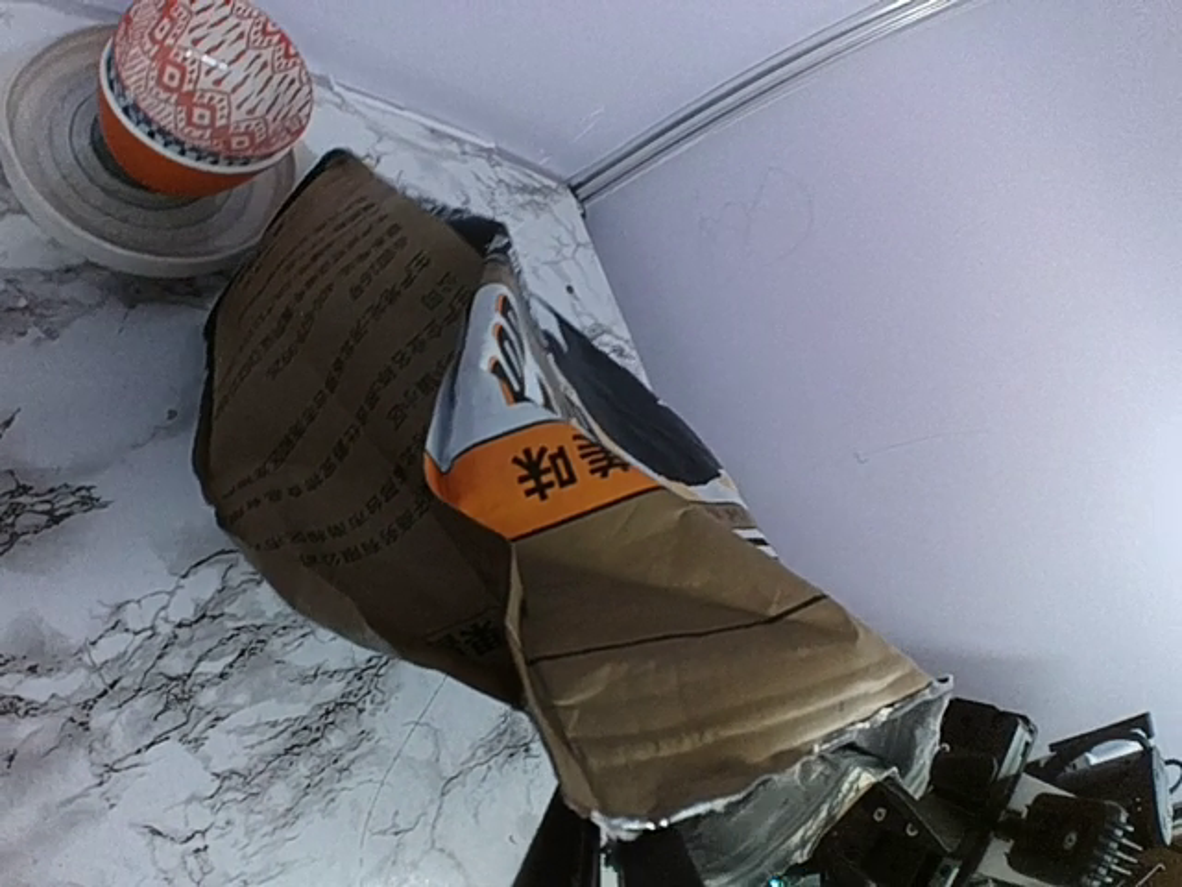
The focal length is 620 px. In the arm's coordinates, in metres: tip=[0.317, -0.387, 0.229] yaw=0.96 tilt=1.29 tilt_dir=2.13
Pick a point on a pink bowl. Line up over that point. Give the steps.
Pink bowl: at (211, 69)
Going straight down, the gripper lands at: (608, 780)
Gap right in the image ≈ -0.163 m
Gap up in the image ≈ 0.314 m
Image right, in the arm's axes = (cos(yaw), sin(yaw)) = (cos(0.96), sin(0.96)) = (0.574, 0.819)
Image up, in the arm's axes = (-sin(yaw), cos(yaw)) = (-0.819, 0.574)
Move = gap right × image right + gap up × image up = -0.163 × (0.574, 0.819) + 0.314 × (-0.819, 0.574) = (-0.351, 0.047) m
New position = tip + move = (0.317, -0.387) + (-0.351, 0.047) = (-0.034, -0.340) m
Length of the move = √((-0.351)² + 0.047²) = 0.354 m
Lined up to begin with (within 0.02 m)? 0.354 ≥ 0.02, so no
